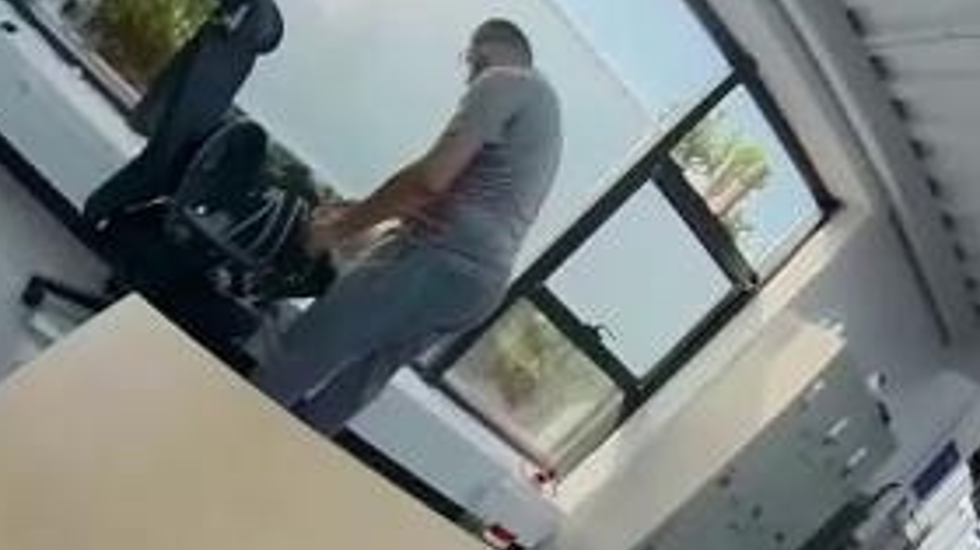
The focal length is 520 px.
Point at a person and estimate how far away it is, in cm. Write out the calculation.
Location: (456, 218)
Opposite edges: (372, 193), (495, 296)
Size in pixels = √((495 - 372)² + (296 - 193)²) = 160 px
Actual size ≈ 40.2 cm
Depth = focal length · actual size / size in pixels = 520 · 40.2 / 160 = 130.7 cm
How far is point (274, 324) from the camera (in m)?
1.43
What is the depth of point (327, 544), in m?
0.54
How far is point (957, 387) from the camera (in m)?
3.00
